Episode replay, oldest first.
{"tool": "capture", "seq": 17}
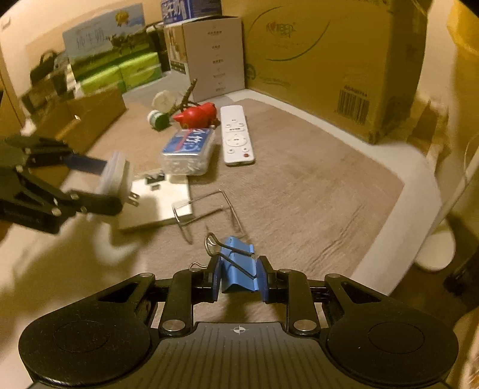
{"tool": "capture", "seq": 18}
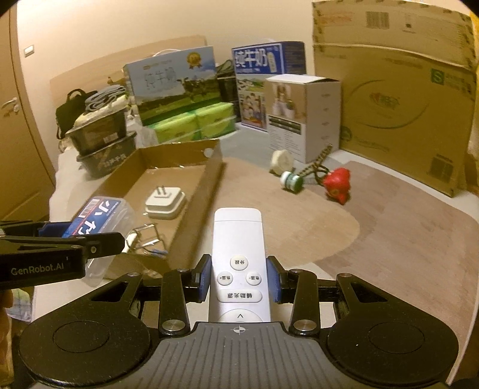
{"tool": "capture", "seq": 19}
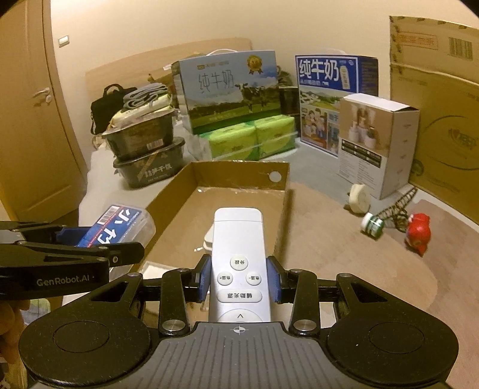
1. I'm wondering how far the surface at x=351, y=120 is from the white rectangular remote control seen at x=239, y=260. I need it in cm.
39.0 cm
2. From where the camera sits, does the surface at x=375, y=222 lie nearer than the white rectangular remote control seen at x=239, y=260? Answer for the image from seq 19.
no
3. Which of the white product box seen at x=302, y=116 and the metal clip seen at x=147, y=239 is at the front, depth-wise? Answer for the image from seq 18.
the metal clip
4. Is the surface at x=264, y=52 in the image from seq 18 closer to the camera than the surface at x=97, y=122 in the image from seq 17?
no
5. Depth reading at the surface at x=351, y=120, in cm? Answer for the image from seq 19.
38.0 cm
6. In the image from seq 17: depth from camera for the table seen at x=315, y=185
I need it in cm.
25.5 cm
